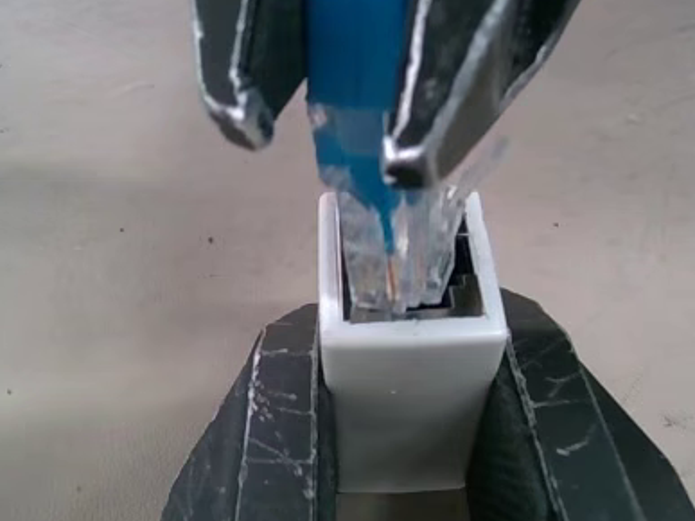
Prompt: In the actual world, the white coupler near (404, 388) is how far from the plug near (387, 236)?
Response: about 0.019 m

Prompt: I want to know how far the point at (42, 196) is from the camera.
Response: about 0.117 m

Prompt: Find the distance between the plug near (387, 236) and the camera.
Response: about 0.064 m

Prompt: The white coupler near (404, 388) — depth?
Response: about 0.074 m

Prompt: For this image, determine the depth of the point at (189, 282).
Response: about 0.106 m

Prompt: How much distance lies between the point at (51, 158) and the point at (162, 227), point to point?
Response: about 0.027 m

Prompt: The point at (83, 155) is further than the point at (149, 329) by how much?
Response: about 0.021 m

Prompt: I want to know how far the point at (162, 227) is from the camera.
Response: about 0.112 m

